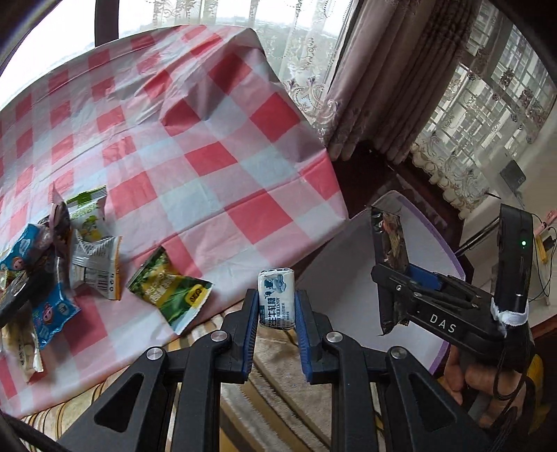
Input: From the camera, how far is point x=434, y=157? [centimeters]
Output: 120.3
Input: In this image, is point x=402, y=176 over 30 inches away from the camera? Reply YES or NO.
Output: YES
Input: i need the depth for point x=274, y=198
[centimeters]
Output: 24.6
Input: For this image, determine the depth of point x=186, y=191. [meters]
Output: 0.226
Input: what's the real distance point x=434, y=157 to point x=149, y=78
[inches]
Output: 69.0
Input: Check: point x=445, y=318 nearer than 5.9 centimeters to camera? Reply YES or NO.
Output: NO
